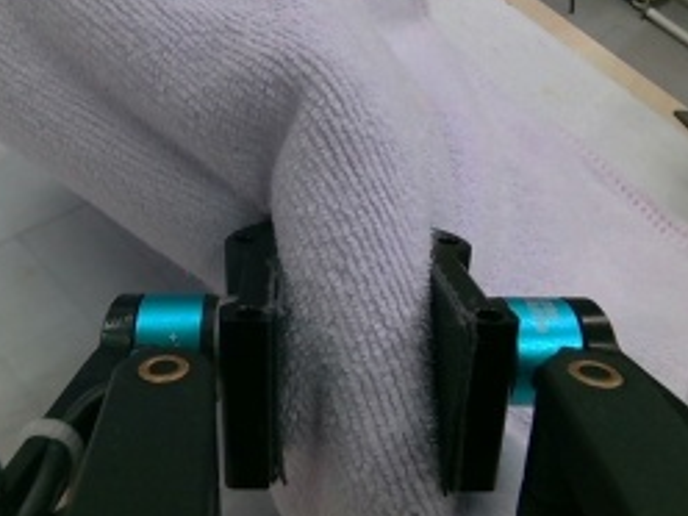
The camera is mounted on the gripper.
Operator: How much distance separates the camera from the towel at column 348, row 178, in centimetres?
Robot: ~8.5 cm
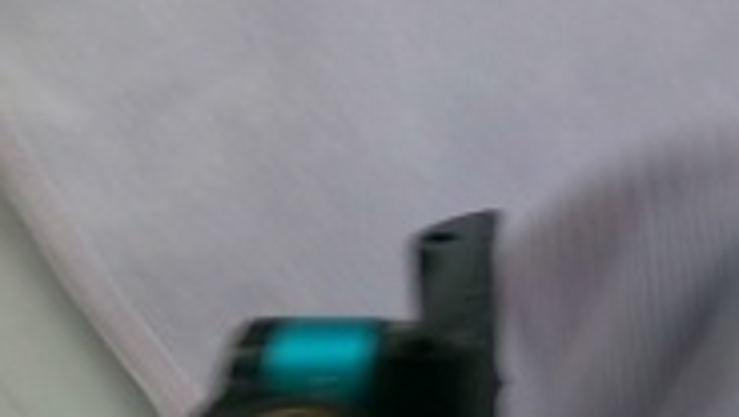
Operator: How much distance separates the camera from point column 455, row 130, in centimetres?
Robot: ~19.2 cm
